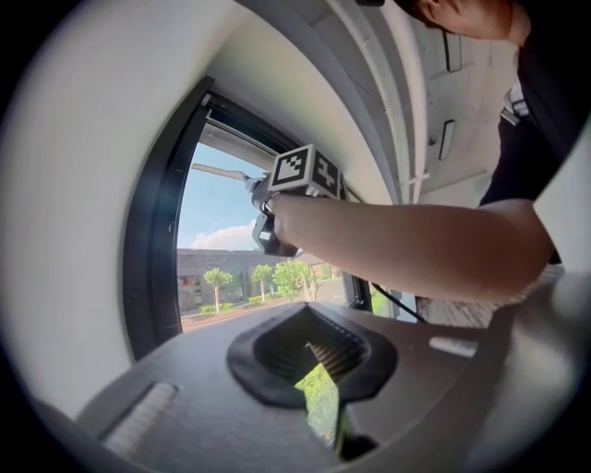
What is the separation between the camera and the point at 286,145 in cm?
50.5

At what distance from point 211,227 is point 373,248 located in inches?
16.56

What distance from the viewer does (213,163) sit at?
401mm

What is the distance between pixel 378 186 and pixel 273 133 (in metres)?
1.06

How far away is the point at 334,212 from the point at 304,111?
23.32 inches

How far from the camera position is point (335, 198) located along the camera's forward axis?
18.9cm

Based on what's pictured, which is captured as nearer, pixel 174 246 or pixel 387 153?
pixel 174 246

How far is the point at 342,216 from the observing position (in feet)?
0.45

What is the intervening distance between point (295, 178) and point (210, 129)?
0.48 m

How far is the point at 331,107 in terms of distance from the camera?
45.7cm

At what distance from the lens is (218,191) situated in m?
0.41

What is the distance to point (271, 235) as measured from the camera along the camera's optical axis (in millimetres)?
217

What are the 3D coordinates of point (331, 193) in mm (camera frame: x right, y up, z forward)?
(42, 56, 183)

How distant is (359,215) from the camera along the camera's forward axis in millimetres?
126

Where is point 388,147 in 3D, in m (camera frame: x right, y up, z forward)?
(0.740, 0.745, 0.958)

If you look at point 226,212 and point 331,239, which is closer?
point 331,239

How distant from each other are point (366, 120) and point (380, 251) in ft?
3.37

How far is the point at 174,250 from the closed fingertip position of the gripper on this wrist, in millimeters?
238

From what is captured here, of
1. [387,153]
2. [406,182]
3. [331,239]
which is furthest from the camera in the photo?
[406,182]

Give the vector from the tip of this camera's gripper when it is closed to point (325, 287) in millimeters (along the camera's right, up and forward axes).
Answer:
(119, -225, 587)

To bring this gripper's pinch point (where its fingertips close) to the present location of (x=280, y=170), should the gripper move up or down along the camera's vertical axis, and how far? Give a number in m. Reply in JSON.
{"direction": "up", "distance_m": 0.144}

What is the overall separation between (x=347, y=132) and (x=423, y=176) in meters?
1.46

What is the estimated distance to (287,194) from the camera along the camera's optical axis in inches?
7.32

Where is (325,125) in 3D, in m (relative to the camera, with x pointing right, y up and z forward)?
(0.113, 0.511, 0.546)

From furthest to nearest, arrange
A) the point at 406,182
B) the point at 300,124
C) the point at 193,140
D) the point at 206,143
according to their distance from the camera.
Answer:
1. the point at 406,182
2. the point at 300,124
3. the point at 206,143
4. the point at 193,140

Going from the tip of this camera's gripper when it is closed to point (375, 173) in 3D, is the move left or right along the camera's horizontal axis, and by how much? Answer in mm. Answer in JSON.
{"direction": "right", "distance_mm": 563}

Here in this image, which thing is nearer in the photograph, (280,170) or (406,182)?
(280,170)
